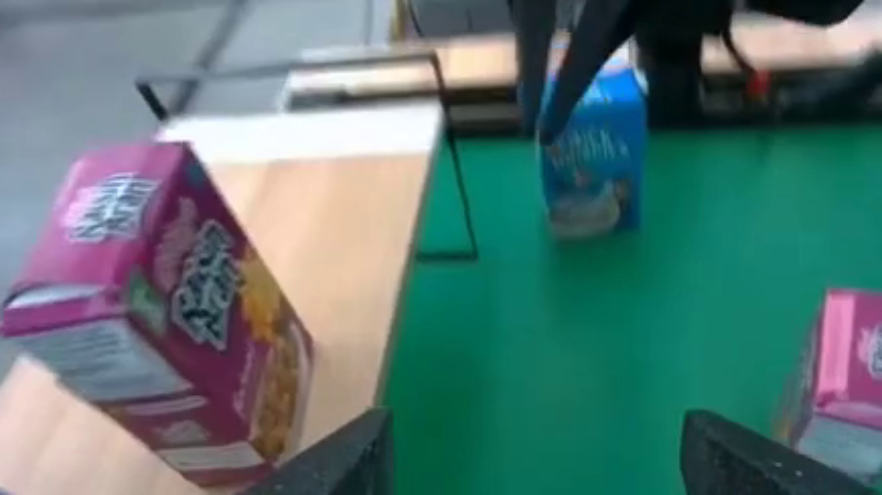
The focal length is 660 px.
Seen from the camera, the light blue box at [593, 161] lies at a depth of 47 centimetres.
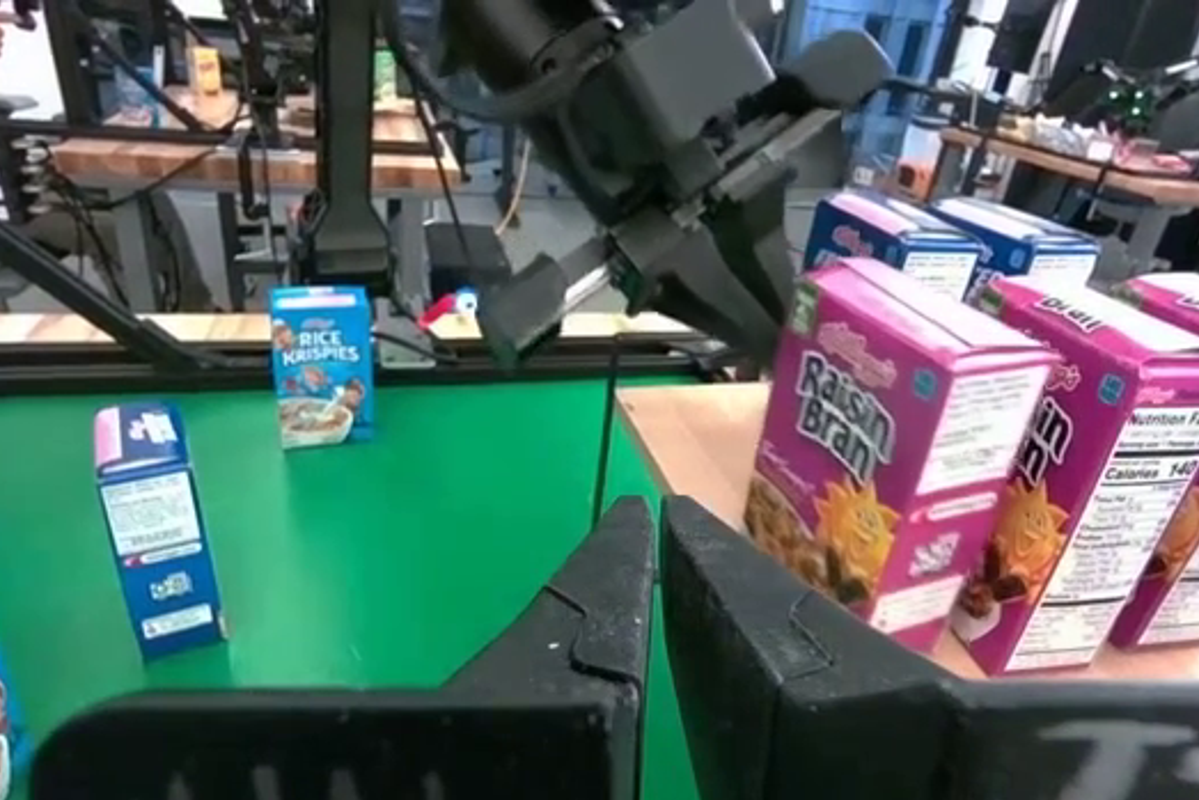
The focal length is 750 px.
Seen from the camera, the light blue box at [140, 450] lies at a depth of 37 centimetres.
